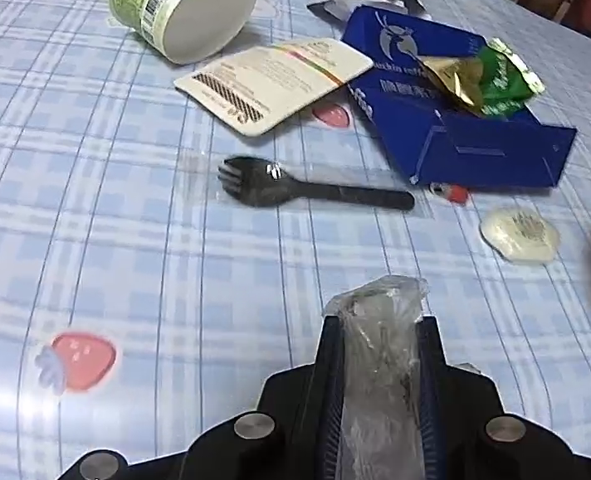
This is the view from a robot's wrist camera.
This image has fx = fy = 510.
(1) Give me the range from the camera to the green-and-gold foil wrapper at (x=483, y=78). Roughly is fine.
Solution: 0.31 m, roughly.
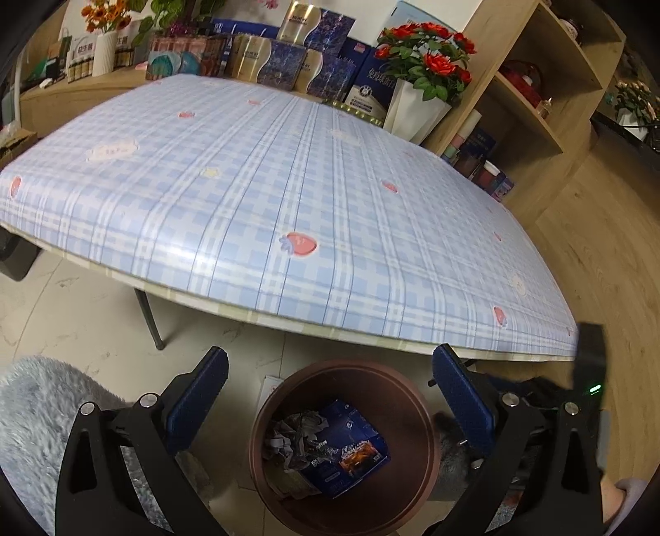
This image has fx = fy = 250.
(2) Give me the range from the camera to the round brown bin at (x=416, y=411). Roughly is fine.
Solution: 0.32 m, roughly.
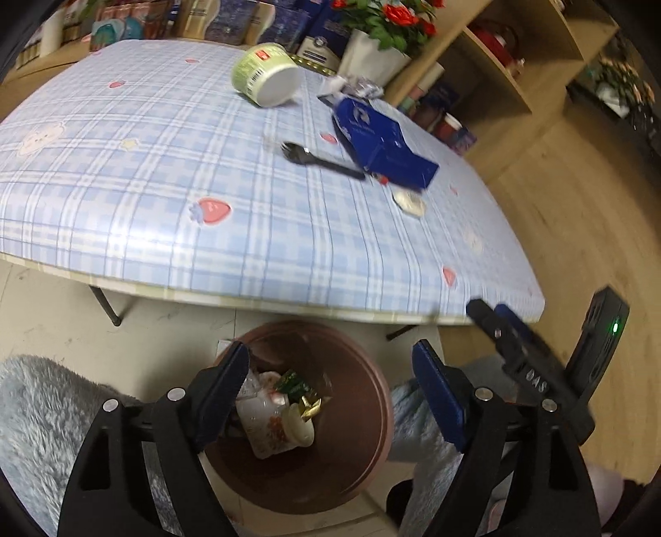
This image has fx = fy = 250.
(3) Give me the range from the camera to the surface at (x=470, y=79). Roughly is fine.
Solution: 0.71 m, roughly.
